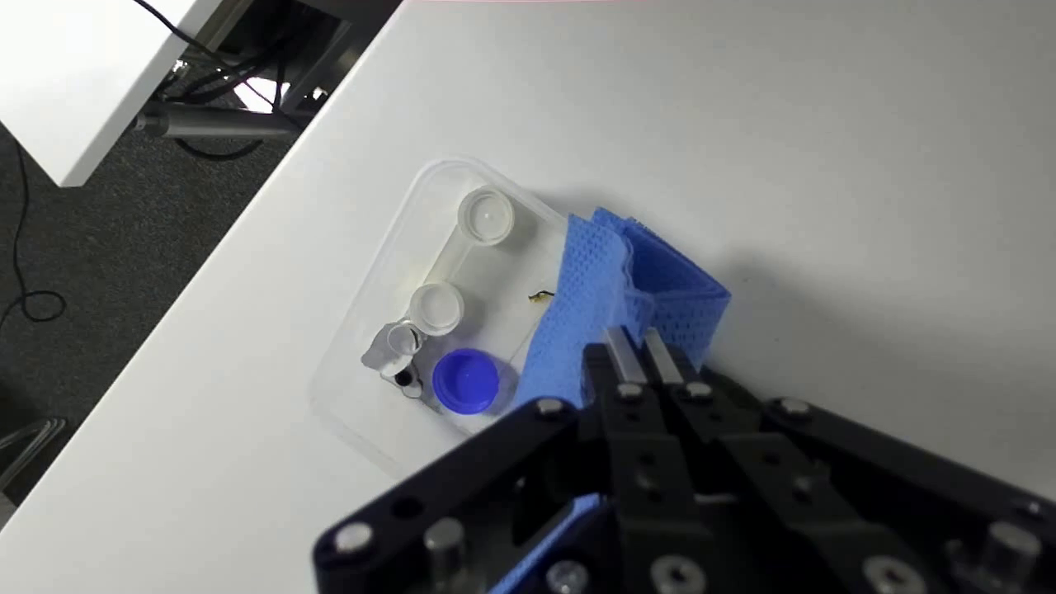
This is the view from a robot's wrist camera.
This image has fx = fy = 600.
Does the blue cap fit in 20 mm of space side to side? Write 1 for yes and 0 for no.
0
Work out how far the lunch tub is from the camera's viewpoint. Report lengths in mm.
342
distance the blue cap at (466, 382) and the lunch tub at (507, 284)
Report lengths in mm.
65
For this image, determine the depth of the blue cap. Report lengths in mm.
358
